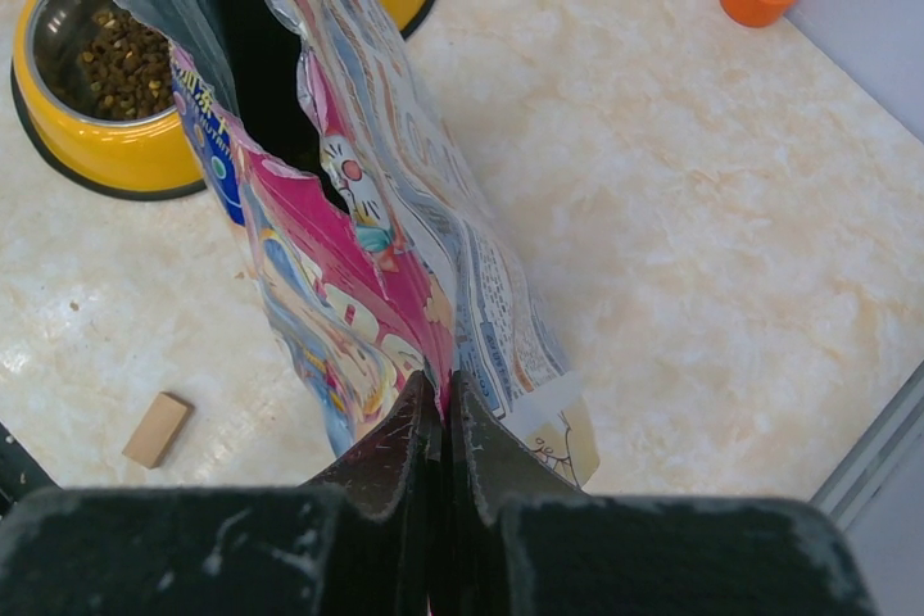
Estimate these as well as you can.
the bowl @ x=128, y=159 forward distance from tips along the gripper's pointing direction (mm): 271
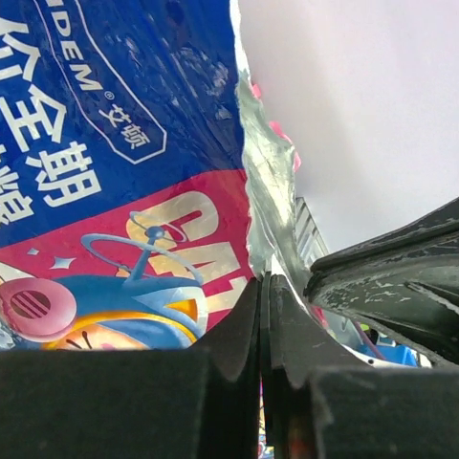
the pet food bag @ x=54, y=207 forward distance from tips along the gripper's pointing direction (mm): 26
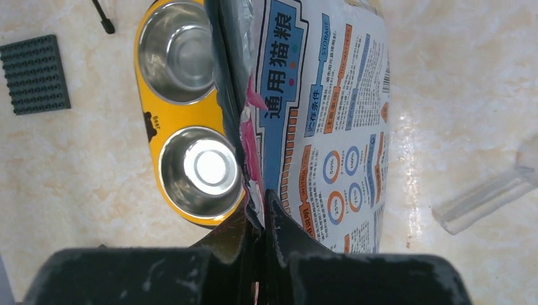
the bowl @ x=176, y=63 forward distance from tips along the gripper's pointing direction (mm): 298
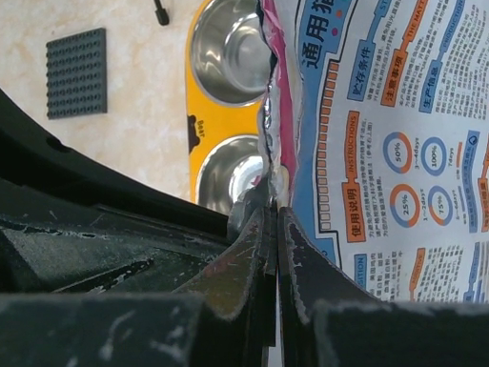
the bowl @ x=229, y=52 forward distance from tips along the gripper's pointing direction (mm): 344
